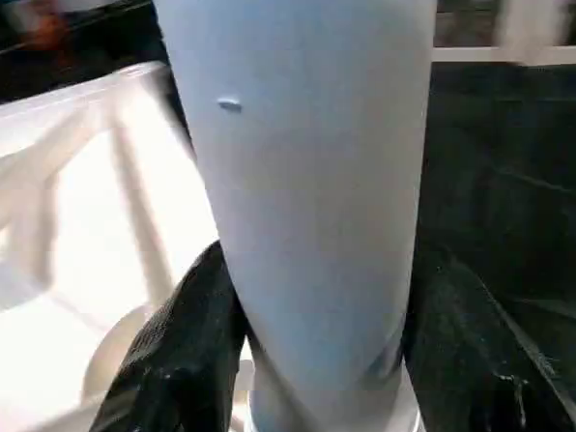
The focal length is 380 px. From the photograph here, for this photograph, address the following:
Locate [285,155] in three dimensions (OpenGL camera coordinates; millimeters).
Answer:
(0, 8, -51)

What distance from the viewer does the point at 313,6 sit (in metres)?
0.043

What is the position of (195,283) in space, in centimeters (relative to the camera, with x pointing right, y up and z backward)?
(-1.7, -1.3, -7.0)

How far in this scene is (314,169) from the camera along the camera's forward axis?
52 mm

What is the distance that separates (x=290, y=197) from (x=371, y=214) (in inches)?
0.50

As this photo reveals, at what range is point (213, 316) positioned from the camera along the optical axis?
0.064 meters

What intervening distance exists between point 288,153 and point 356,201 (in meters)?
0.012

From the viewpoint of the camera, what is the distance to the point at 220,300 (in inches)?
2.65

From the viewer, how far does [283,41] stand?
0.145ft

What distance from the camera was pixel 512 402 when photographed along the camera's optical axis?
0.050m

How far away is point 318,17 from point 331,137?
0.014 m

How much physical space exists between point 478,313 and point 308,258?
1.14 inches

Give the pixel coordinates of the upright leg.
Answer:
(309, 201)

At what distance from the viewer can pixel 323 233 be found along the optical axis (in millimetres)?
57

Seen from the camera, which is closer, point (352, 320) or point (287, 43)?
point (287, 43)

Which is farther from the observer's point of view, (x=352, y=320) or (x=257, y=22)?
(x=352, y=320)

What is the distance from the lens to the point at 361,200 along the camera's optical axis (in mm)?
55
